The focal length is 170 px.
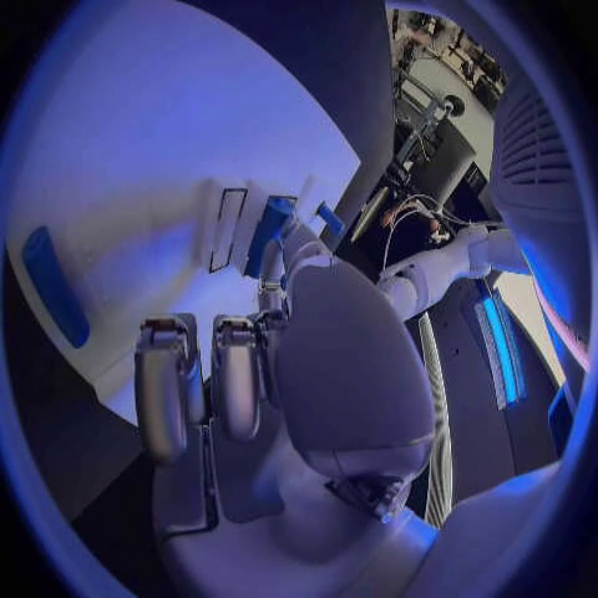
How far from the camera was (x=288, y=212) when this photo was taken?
4.51 inches

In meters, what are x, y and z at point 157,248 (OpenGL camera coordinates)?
(-0.078, 0.023, -0.076)

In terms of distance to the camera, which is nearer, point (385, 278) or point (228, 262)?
point (228, 262)

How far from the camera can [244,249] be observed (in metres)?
0.13

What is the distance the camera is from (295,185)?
0.488 feet

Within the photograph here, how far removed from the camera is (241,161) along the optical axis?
87mm

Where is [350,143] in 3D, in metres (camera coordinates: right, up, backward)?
(0.072, 0.160, -0.176)

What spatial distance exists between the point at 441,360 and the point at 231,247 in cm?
326.0

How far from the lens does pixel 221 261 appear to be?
11.6 centimetres

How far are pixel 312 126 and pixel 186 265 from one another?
0.13 metres

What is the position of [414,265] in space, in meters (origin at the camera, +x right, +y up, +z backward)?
(0.276, 0.060, -0.330)

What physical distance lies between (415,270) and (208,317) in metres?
0.40

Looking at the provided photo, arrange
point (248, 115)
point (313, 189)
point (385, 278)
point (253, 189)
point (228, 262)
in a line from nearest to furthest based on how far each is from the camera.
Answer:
1. point (248, 115)
2. point (253, 189)
3. point (228, 262)
4. point (313, 189)
5. point (385, 278)

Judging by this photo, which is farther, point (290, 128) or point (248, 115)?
point (290, 128)

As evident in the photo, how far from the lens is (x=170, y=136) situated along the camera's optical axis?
47 millimetres

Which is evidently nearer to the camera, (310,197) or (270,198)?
(270,198)

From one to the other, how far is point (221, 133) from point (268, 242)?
70 mm

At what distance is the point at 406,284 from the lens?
1.030 feet

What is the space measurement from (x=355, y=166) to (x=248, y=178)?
0.23 meters

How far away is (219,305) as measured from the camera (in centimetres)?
17.8

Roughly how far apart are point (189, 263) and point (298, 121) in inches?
4.46

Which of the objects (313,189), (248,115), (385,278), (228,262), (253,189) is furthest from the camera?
(385,278)

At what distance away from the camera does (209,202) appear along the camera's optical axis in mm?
89
